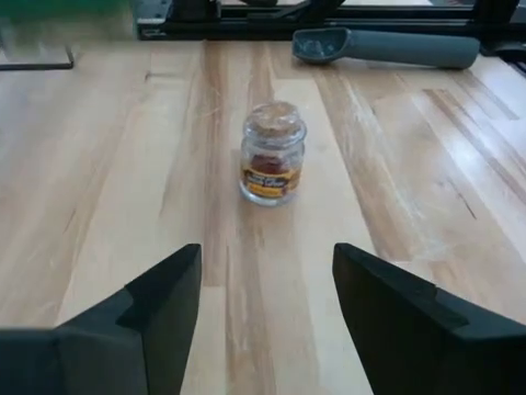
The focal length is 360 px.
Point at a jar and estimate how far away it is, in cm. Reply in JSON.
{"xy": [275, 126], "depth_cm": 20.9}
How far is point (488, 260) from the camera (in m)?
0.212
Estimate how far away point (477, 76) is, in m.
0.382
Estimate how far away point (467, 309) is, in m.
0.065
